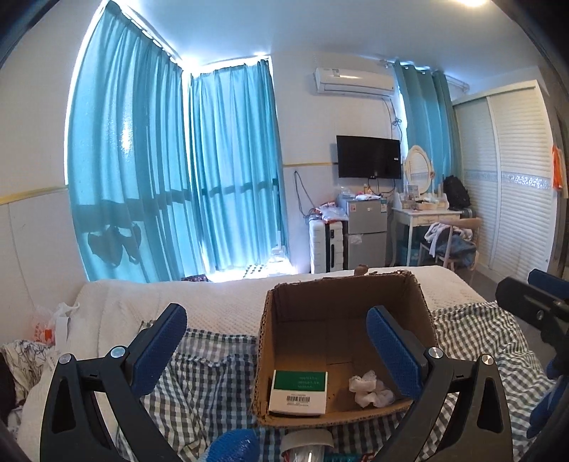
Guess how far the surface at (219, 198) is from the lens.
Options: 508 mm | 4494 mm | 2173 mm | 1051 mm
2173 mm
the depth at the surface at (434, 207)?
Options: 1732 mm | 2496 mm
1732 mm
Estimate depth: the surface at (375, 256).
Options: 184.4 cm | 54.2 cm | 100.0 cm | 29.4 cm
184.4 cm
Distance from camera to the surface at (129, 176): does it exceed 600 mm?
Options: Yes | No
Yes
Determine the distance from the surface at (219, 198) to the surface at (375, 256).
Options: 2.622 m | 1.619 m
1.619 m
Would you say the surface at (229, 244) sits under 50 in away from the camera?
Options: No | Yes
No
